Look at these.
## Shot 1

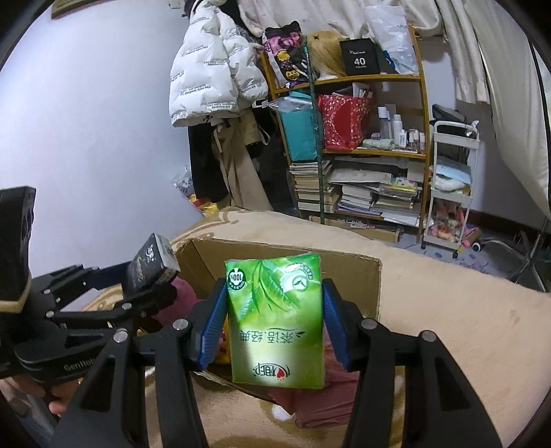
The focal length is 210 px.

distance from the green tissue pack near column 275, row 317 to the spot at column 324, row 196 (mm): 975
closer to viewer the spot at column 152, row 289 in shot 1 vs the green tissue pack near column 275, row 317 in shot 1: green tissue pack near column 275, row 317 in shot 1
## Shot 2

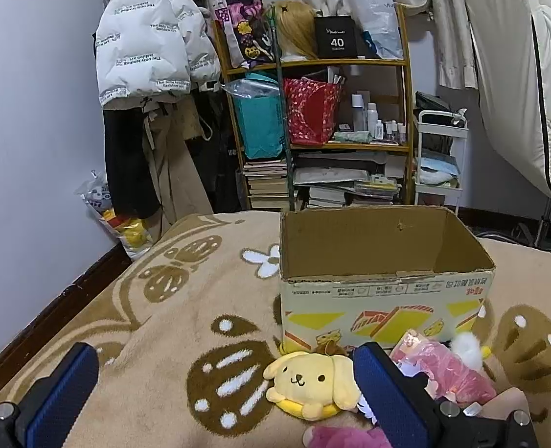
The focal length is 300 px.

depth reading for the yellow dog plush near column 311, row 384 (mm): 240
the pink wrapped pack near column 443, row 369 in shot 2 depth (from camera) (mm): 249
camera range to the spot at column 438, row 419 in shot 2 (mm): 58
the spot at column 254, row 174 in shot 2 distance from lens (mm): 1210
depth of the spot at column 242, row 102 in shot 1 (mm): 841
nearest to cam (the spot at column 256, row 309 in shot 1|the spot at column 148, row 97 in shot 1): spot at column 256, row 309 in shot 1
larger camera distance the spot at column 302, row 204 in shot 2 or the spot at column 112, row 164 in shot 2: spot at column 302, row 204 in shot 2
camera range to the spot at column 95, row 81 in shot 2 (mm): 1067
